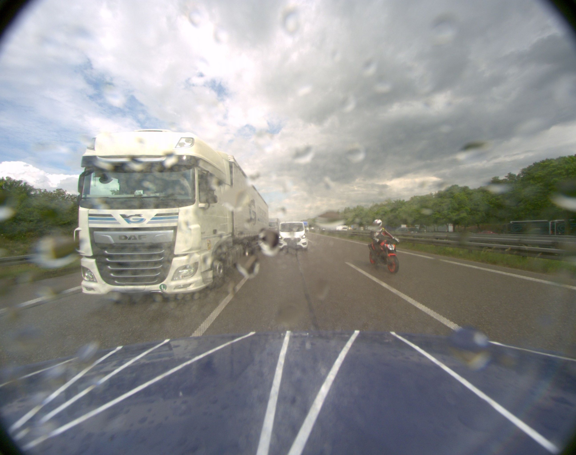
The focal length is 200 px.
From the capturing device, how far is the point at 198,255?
4212mm

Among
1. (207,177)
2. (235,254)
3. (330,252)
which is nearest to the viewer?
(207,177)

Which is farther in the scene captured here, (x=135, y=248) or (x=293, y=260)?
(x=293, y=260)

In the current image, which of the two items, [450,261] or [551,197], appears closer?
[450,261]

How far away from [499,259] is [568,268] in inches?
64.5

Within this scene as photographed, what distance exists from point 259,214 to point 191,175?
897 centimetres

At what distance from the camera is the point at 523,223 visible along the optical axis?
47.7m

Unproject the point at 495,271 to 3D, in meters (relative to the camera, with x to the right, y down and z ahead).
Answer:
(7.00, 1.41, 6.85)

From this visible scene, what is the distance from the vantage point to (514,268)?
6490mm

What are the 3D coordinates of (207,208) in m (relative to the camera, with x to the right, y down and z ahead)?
(-1.71, -0.44, 4.27)

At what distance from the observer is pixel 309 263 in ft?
29.4

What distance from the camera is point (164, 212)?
388 cm

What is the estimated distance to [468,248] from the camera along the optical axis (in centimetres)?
860

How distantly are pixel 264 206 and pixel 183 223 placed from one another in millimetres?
12705

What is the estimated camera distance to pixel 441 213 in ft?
154

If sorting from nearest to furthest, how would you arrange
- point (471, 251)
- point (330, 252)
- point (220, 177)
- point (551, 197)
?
point (220, 177)
point (471, 251)
point (330, 252)
point (551, 197)

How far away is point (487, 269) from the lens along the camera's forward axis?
7.16 m

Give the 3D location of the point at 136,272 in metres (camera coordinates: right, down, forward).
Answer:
(-2.98, 0.84, 3.95)

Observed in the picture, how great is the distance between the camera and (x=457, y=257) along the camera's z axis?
8742 mm

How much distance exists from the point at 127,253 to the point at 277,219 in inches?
1701

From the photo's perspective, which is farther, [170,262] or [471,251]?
[471,251]

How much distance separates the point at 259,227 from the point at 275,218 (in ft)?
112

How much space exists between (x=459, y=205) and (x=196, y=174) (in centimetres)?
5765
